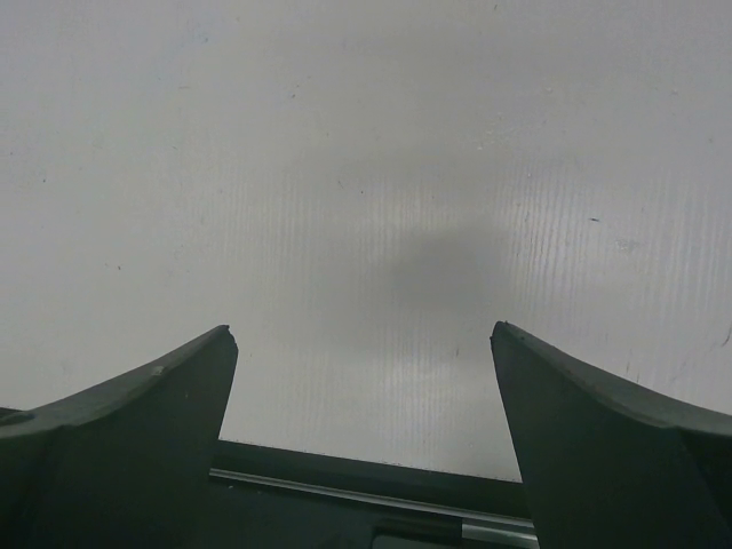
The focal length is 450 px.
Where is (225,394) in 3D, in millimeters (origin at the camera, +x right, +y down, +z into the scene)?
(-44, 35, 139)

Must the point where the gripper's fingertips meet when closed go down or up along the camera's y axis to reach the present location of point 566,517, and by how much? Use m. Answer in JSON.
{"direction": "down", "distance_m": 0.033}

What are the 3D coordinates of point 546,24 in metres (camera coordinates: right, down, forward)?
(0.109, -0.156, 0.269)

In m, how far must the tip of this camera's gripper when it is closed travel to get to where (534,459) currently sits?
0.06

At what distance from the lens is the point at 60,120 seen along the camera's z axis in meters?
0.34

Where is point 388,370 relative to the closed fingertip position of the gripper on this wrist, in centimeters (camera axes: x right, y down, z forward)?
(1.6, 4.5, 16.6)

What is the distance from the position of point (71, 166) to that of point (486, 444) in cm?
37.8

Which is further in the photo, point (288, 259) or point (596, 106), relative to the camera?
point (288, 259)

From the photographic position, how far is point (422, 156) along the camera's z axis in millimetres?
293

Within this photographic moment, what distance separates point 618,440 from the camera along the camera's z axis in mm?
74

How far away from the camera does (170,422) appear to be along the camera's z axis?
3.96 inches

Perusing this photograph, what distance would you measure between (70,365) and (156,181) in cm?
17.5

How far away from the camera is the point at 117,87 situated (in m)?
0.33

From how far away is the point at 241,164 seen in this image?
319 mm

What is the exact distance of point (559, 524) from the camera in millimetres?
97

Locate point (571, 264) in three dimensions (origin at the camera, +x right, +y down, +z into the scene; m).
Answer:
(0.129, -0.010, 0.282)

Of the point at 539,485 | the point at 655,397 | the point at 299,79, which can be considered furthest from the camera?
the point at 299,79

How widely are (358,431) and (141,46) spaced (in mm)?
324

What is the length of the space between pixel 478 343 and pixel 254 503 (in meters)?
0.21

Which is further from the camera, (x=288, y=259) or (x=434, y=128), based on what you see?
(x=288, y=259)

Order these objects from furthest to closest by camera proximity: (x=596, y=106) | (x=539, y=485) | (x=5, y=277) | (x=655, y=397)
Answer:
1. (x=5, y=277)
2. (x=596, y=106)
3. (x=539, y=485)
4. (x=655, y=397)

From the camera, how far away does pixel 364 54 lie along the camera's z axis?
11.51 inches

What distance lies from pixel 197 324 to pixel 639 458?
1.063 ft

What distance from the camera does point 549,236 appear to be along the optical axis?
0.928 ft

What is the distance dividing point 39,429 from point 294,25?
0.30 m

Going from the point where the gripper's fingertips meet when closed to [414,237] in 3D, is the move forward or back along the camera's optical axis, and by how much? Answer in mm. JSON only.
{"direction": "forward", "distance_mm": 151}

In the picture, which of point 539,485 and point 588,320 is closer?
point 539,485
